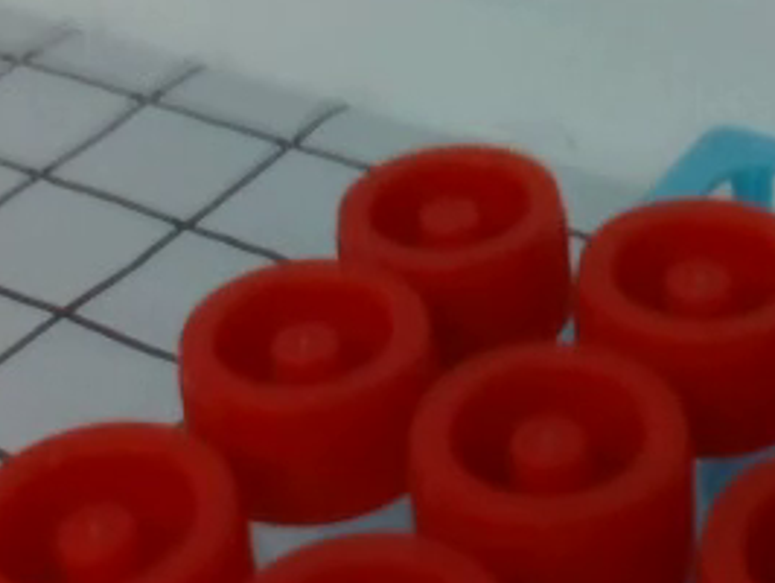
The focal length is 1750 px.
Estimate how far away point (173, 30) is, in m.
0.456
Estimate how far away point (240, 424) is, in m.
0.185
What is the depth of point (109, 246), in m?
0.398
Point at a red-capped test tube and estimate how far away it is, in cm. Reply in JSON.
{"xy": [304, 357], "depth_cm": 19.6}
